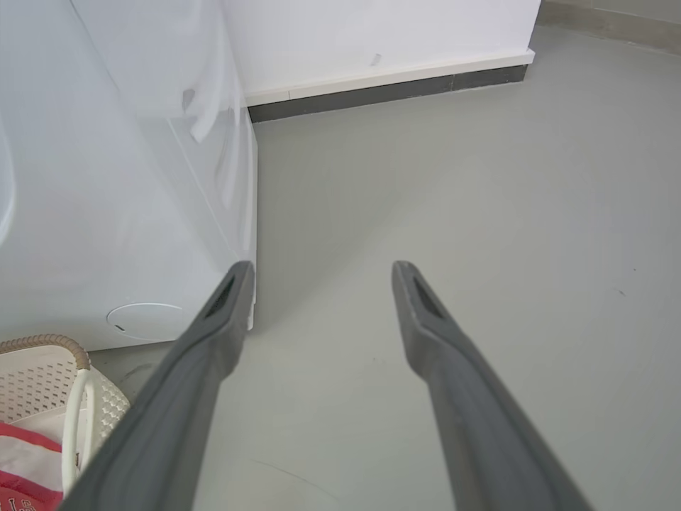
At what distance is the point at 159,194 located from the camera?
0.888ft

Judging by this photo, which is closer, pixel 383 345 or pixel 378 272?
pixel 383 345

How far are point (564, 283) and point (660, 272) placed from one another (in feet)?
0.485

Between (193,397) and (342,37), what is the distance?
2.752 ft

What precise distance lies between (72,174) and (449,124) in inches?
29.26

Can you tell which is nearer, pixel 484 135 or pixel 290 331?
pixel 290 331

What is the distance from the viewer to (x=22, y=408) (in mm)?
425

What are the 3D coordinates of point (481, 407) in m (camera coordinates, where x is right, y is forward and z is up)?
(0.027, 0.070, -0.030)

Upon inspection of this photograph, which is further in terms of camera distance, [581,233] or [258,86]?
[258,86]

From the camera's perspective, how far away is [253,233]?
1.943ft

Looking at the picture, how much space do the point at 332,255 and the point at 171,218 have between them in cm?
32.8

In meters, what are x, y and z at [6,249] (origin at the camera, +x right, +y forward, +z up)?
(-0.303, 0.288, 0.005)

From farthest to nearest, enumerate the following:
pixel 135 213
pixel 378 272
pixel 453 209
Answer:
pixel 453 209 → pixel 378 272 → pixel 135 213

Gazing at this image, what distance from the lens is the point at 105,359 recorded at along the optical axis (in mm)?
486

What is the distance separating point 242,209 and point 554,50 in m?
0.984

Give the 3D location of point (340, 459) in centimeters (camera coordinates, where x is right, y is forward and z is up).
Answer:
(0.0, 41.1, -24.0)

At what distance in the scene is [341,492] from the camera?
0.392 meters

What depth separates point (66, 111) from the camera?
0.677 ft

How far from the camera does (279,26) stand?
706mm

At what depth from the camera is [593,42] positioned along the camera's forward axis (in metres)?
0.981

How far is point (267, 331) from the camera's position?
0.515 metres

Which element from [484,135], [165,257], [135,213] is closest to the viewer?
[135,213]

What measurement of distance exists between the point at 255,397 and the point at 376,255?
287mm
